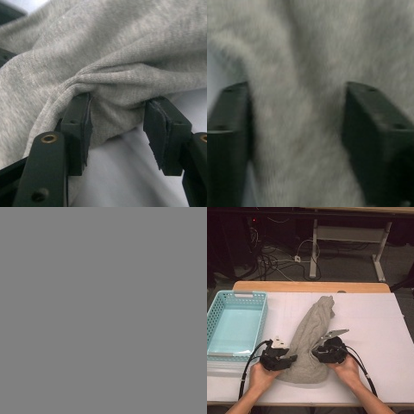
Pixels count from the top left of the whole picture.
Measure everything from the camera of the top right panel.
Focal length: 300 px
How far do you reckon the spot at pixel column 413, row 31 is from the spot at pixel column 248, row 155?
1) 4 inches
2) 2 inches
1
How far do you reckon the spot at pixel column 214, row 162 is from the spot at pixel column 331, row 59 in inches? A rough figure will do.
3 inches
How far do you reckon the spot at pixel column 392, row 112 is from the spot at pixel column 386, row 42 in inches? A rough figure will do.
2 inches
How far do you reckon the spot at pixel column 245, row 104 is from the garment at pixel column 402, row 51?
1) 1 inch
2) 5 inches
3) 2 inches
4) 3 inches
4
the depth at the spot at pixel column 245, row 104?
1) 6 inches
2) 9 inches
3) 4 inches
3
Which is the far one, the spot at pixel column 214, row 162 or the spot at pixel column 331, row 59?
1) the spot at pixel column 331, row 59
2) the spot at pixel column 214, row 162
1
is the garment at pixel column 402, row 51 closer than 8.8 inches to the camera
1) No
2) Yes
2
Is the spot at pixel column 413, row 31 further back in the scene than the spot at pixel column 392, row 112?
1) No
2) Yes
2
